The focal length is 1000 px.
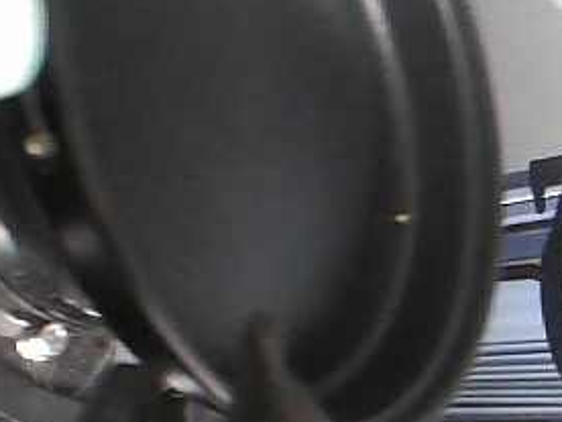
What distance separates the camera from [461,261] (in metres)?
0.273

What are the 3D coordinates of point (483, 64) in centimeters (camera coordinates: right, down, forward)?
(5.8, -4.2, 29.0)

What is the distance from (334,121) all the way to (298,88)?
0.054 feet

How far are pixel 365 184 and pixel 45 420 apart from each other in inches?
4.16

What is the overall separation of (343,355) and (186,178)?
65 mm

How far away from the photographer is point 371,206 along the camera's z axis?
0.275 meters

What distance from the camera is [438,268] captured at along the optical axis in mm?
273

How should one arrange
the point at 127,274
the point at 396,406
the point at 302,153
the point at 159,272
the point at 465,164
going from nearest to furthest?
the point at 127,274 < the point at 159,272 < the point at 396,406 < the point at 302,153 < the point at 465,164

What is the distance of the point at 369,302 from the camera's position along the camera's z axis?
265 millimetres

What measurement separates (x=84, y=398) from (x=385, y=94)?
0.119 m

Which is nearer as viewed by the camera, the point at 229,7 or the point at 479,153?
the point at 229,7

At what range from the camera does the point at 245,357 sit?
118 millimetres

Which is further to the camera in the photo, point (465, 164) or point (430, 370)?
point (465, 164)

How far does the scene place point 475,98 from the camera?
288 mm

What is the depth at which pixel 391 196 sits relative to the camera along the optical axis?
280mm

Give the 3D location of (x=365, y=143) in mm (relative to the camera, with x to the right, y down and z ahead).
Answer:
(23, -19, 279)

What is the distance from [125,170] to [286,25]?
80mm

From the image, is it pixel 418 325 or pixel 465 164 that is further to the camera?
pixel 465 164

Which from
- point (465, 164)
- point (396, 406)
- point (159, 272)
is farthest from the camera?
point (465, 164)

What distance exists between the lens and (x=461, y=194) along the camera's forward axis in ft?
0.924

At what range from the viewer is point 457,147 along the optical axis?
286 millimetres

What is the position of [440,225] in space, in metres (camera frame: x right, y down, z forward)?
(0.044, 0.004, 0.279)

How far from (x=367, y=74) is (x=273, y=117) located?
0.046 meters
